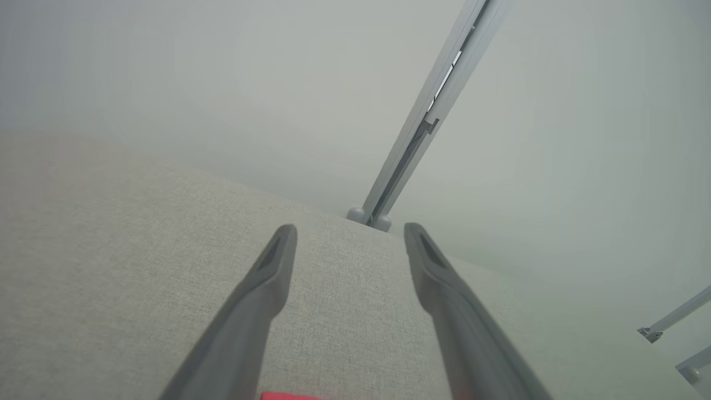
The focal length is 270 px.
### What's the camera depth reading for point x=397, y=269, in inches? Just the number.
13.0

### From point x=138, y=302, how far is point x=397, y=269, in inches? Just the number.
9.9

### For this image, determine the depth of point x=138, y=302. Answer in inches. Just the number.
7.1

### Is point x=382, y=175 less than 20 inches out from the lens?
no

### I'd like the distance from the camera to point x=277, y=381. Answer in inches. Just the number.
6.9

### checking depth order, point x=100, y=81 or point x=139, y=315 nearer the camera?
point x=139, y=315

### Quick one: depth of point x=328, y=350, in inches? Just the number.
8.1

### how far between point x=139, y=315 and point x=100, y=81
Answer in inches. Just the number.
25.3

